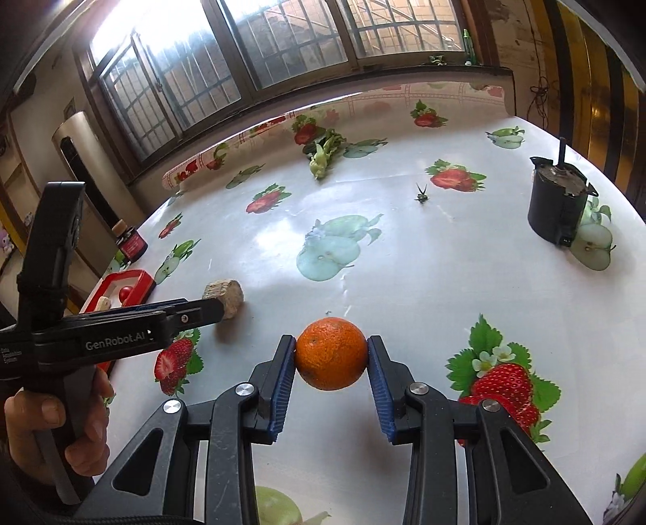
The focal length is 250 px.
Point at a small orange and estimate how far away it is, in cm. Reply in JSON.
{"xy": [330, 356], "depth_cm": 10.4}
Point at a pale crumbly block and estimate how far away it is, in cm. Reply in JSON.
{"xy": [227, 290], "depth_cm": 19.9}
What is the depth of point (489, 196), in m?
0.221
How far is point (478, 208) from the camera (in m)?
0.213
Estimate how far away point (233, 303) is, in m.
0.207
